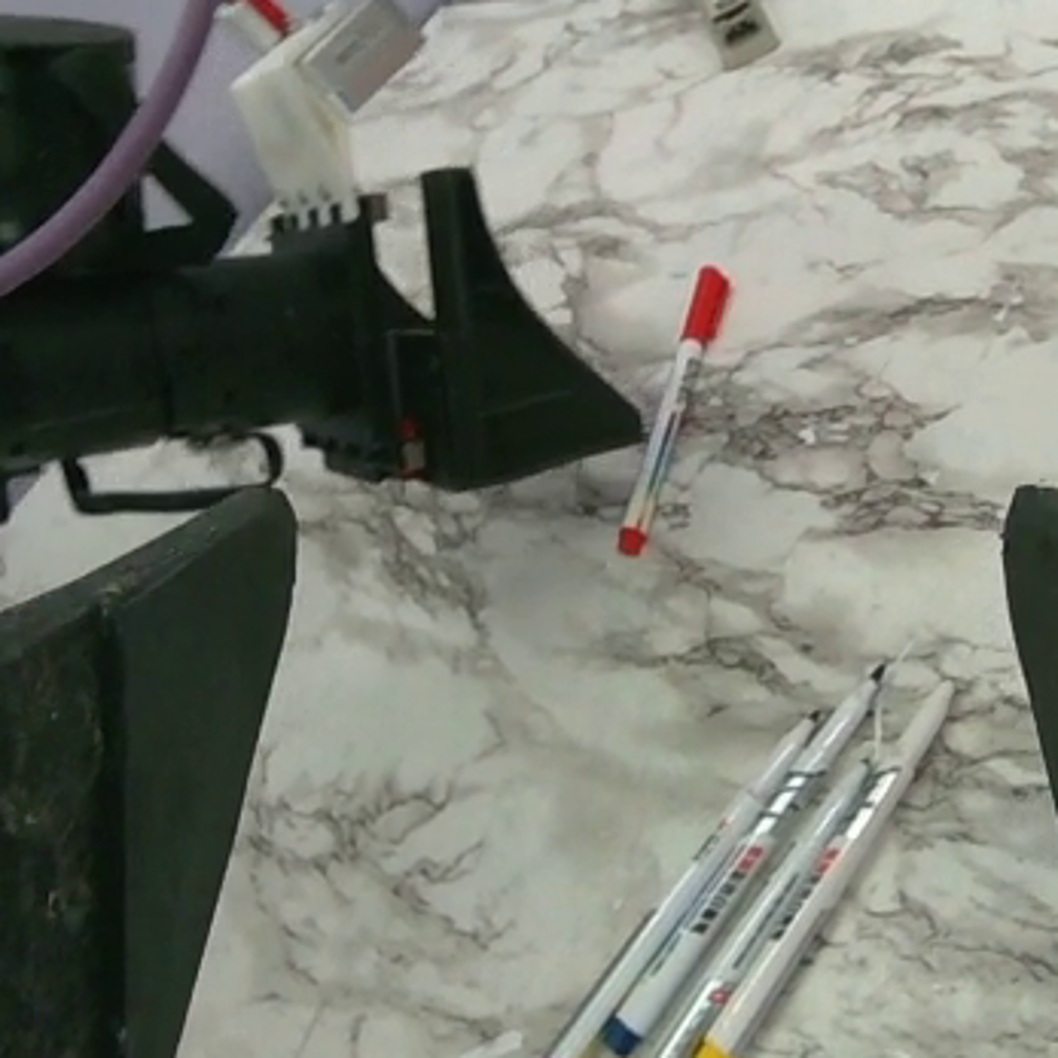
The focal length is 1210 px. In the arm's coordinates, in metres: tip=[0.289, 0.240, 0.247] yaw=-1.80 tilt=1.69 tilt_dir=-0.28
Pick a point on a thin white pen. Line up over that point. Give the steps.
Thin white pen: pixel (791, 937)
Where the gripper would land: (1053, 1055)
Offset right in the image ≈ -0.063 m
Offset up in the image ≈ 0.037 m
Image right, in the arm's axes = (cos(yaw), sin(yaw)) = (cos(-1.80), sin(-1.80)) = (-0.227, -0.974)
Image up, in the arm's axes = (-sin(yaw), cos(yaw)) = (0.974, -0.227)
Move = offset right × image right + offset up × image up = -0.063 × (-0.227, -0.974) + 0.037 × (0.974, -0.227) = (0.050, 0.053) m
Target = tip + move = (0.289, 0.240) + (0.050, 0.053) = (0.339, 0.293) m
Distance to move = √(0.050² + 0.053²) = 0.073 m
Lined up before moving (within 0.02 m)? 0.073 ≥ 0.02, so no
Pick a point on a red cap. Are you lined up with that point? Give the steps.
Red cap: pixel (708, 297)
Where the gripper would land: (1053, 1055)
Offset right in the image ≈ -0.076 m
Offset up in the image ≈ 0.305 m
Image right, in the arm's axes = (cos(yaw), sin(yaw)) = (cos(-1.80), sin(-1.80)) = (-0.227, -0.974)
Image up, in the arm's axes = (-sin(yaw), cos(yaw)) = (0.974, -0.227)
Move = offset right × image right + offset up × image up = -0.076 × (-0.227, -0.974) + 0.305 × (0.974, -0.227) = (0.314, 0.005) m
Target = tip + move = (0.289, 0.240) + (0.314, 0.005) = (0.603, 0.245) m
Distance to move = √(0.314² + 0.005²) = 0.314 m
Lined up (within 0.02 m)? 0.314 ≥ 0.02, so no
